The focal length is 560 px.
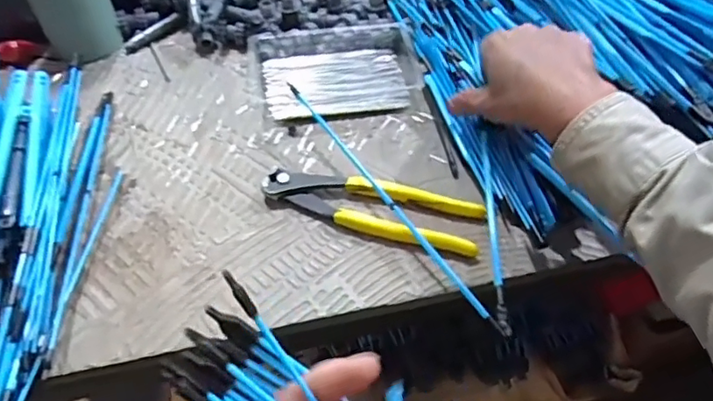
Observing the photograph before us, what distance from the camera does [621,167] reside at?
1.028 feet

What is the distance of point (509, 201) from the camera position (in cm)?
40.7

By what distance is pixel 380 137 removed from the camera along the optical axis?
475 mm

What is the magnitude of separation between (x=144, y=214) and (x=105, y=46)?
0.210 meters

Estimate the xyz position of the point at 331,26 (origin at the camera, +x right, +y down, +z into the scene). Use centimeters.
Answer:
(-2.4, -16.7, 54.3)

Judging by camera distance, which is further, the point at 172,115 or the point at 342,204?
the point at 172,115

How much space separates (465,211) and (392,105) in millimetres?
130

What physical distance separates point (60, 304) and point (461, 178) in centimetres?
29.8

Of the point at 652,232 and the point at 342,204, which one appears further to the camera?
the point at 342,204

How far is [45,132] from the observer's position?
43.1cm

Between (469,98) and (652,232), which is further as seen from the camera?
(469,98)

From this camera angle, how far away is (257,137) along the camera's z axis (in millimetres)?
478

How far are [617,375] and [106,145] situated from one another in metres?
0.889

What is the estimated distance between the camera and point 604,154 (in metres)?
0.318

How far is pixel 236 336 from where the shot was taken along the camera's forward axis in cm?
22.3

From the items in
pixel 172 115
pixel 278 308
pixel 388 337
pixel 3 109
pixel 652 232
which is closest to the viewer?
pixel 652 232

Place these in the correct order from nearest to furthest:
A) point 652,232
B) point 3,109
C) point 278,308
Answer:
point 652,232
point 278,308
point 3,109

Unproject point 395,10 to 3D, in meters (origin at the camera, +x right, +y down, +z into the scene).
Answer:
(0.038, -0.182, 0.538)

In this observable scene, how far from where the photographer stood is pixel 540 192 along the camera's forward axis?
40.9cm

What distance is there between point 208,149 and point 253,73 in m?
0.096

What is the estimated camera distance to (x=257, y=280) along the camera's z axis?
38.9cm

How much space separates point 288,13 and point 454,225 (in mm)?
280

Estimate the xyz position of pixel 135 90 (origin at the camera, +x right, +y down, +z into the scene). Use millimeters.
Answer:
(-199, -99, 514)
